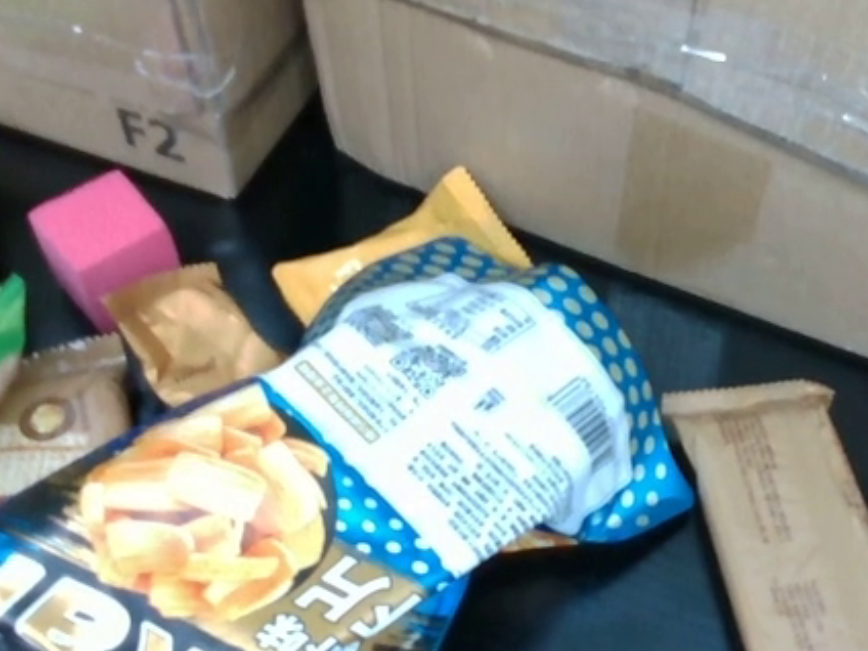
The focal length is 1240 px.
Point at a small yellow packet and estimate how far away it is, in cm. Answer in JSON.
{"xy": [187, 330], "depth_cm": 43.5}
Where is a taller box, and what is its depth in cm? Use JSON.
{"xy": [850, 152], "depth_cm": 38.9}
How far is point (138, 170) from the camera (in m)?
0.508
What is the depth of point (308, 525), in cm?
36.5
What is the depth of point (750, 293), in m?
0.483
